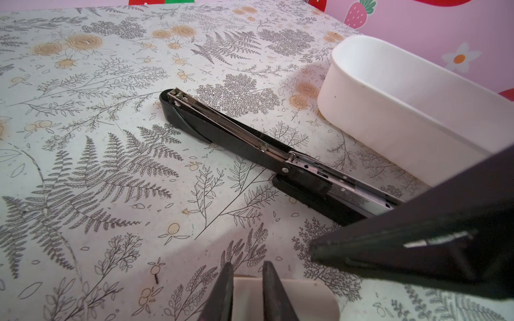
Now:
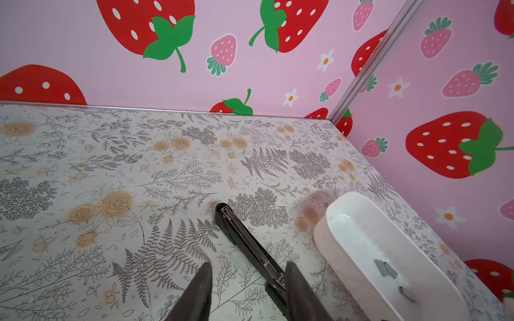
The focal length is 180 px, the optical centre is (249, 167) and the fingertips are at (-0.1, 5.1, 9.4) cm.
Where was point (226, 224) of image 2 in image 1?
[187, 116]
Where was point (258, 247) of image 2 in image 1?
[245, 129]
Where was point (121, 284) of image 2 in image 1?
[6, 250]
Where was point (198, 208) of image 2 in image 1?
[136, 113]
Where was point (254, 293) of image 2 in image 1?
[258, 194]
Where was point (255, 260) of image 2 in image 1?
[247, 148]
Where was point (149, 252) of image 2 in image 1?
[57, 189]
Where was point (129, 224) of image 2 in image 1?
[6, 160]
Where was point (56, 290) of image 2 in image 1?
out of view
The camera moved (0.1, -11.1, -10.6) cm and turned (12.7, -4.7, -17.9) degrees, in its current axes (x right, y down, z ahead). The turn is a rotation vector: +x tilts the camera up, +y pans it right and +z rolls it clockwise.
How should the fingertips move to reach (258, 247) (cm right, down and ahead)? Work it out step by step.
In image 1: (245, 129)
Lens distortion: small, but non-square pixels can throw off triangulation
Depth by eye ~ 28.6 cm
Right of the camera ~ 1.3 cm
Down from the camera ~ 11.8 cm
Offset = (right, down, depth) - fingertips = (1.3, 11.8, 28.6) - (-0.1, 5.1, 9.4) = (1.4, 6.7, 19.2) cm
Would closing now pinch that exact spot? no
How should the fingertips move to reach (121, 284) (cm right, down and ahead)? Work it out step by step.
In image 1: (6, 250)
Lens distortion: small
Without the rotation = (6, 250) rotated by (-12.7, 4.7, 17.9) degrees = (9, 212)
Parallax in x = 9 - 121 = -112 px
Pixels from centre = 9 - 249 = -240 px
Depth = (focal length * move right - pixels from centre * move ahead) / parallax = (180 * 0.1 - (-240) * (-10.6)) / (-112) = (18 - 2544) / (-112) = -2526 / (-112) = 22.6 cm
Right of the camera ~ -16.1 cm
Down from the camera ~ 13.7 cm
Offset = (right, down, depth) - fingertips = (-16.1, 13.7, 22.6) - (-0.1, 5.1, 9.4) = (-16.0, 8.6, 13.2) cm
Would closing now pinch that exact spot? no
